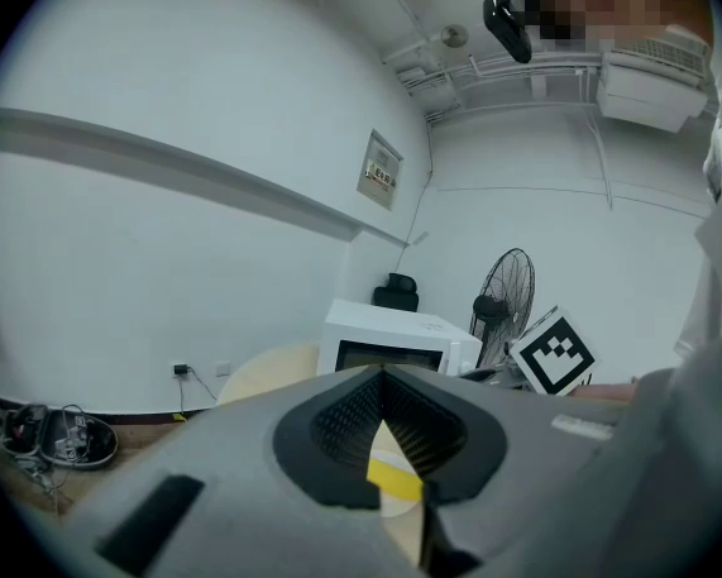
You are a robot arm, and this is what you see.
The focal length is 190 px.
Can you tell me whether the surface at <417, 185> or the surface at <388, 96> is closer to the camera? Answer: surface at <388, 96>
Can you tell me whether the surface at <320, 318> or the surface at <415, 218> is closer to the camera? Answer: surface at <320, 318>
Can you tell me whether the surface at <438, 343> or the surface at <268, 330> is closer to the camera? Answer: surface at <438, 343>
